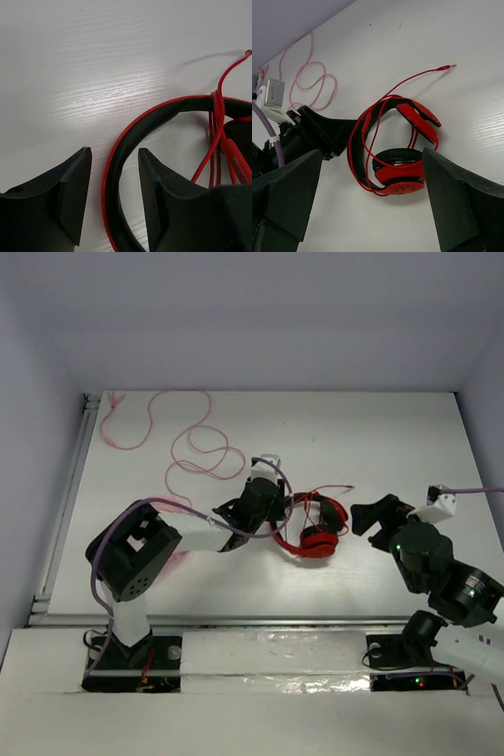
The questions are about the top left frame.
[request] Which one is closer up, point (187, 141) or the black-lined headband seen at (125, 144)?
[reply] the black-lined headband seen at (125, 144)
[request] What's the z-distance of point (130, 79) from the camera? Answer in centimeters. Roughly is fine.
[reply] 20 centimeters
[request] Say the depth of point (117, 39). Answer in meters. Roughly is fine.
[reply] 0.21 meters
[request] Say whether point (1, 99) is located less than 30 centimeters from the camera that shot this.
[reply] yes
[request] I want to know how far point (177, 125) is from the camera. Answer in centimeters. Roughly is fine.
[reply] 21 centimeters
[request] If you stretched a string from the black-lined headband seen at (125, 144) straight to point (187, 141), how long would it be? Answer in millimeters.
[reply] 73 millimeters
